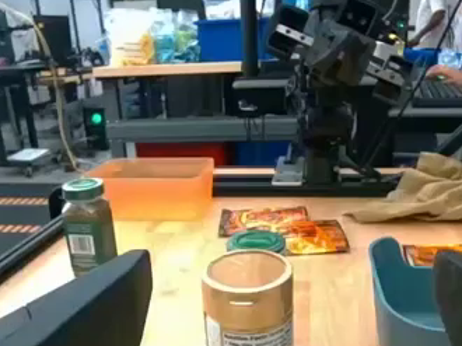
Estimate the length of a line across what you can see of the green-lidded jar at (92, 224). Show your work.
Actual span ≈ 5.2 cm
Endpoints: (64, 230), (112, 221)
Span in the image = sqrt((112 - 64)^2 + (230 - 221)^2) = 49 px
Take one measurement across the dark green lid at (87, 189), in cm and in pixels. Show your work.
Actual span ≈ 4.0 cm
Endpoints: (63, 189), (102, 189)
Span in the image = 102 - 63 = 39 px
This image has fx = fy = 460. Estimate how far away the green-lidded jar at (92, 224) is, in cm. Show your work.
Depth = focal length * actual span / span in the image = 460 * 5.2 / 49 = 48.8 cm
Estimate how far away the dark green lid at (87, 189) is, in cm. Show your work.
Depth = focal length * actual span / span in the image = 460 * 4.0 / 39 = 47.2 cm
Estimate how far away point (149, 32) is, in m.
2.353
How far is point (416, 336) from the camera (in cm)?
27.6
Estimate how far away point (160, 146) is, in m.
2.583
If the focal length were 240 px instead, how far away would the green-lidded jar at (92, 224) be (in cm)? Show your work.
Depth = focal length * actual span / span in the image = 240 * 5.2 / 49 = 25.5 cm
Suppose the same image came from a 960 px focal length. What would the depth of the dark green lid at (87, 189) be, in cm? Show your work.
Depth = focal length * actual span / span in the image = 960 * 4.0 / 39 = 98.5 cm
